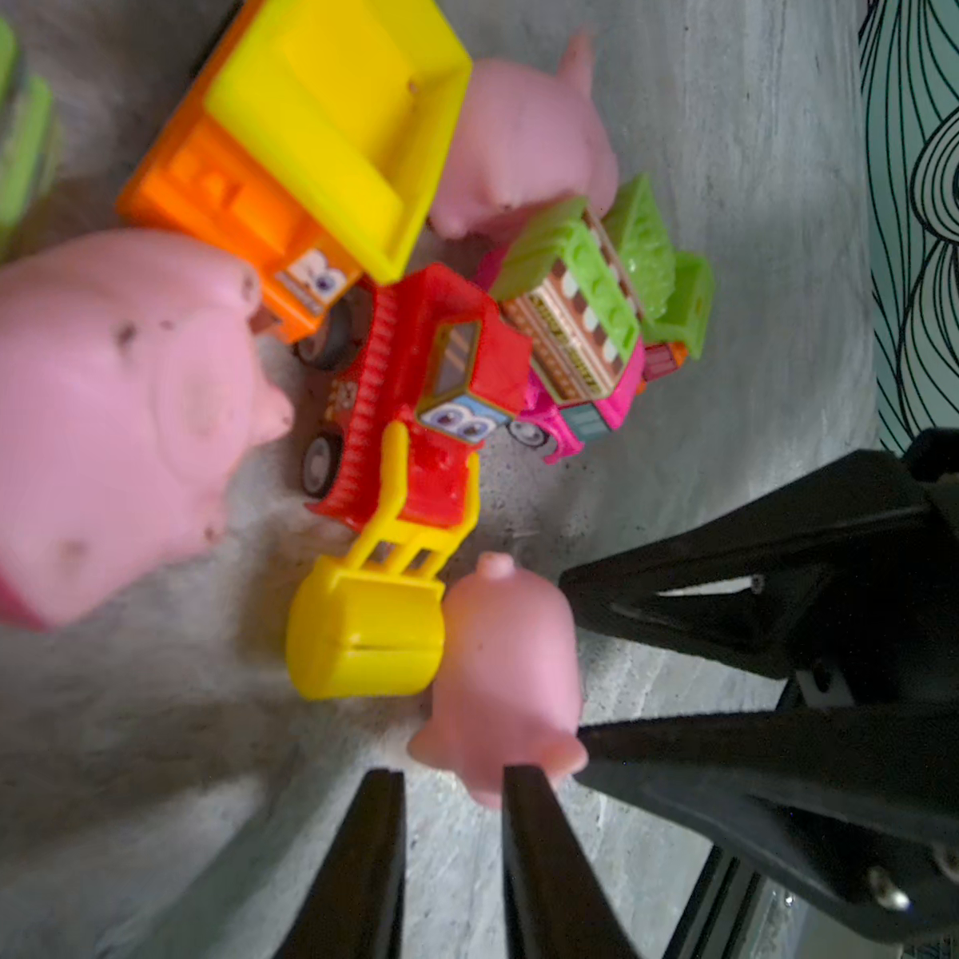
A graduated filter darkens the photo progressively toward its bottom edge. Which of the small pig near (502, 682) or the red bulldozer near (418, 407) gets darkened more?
The small pig.

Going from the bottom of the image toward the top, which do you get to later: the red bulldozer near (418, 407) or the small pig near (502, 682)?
The red bulldozer.

